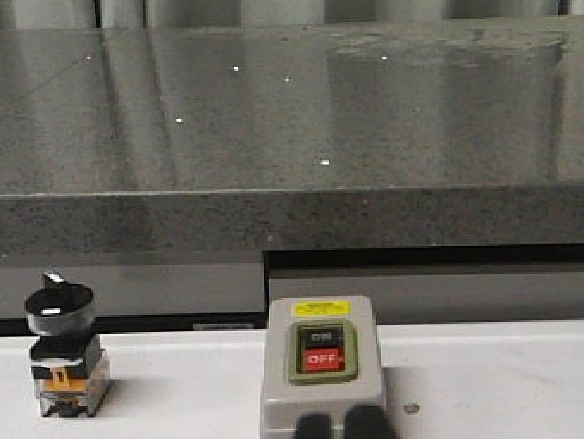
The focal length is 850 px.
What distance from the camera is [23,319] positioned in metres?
0.548

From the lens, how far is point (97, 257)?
0.528 meters

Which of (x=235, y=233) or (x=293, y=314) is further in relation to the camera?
(x=235, y=233)

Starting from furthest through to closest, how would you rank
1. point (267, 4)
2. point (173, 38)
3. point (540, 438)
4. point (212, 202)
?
point (267, 4), point (173, 38), point (212, 202), point (540, 438)

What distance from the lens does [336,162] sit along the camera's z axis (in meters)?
0.545

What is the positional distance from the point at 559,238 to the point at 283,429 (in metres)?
0.218

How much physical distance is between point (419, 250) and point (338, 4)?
626 mm

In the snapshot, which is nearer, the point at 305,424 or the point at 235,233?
the point at 305,424

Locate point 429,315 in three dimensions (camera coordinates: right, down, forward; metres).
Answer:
(0.088, 0.062, 0.539)

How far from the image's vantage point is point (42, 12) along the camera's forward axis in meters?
1.068

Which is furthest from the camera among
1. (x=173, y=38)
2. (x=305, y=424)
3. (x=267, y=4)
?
(x=267, y=4)

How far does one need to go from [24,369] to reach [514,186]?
1.002ft

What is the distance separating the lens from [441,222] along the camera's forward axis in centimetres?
49.9

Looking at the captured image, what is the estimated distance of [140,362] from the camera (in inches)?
19.92

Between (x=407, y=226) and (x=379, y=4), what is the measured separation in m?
0.672

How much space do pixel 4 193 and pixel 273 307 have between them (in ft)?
0.583

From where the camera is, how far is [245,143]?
1.933 feet

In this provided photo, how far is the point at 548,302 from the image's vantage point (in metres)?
0.531

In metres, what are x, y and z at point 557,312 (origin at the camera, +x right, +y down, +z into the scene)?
(0.169, 0.059, 0.534)

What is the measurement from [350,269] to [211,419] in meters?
0.135

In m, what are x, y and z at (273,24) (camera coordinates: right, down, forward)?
(-0.023, -0.241, 1.064)

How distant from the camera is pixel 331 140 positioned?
0.591 m

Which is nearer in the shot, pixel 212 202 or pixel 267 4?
pixel 212 202
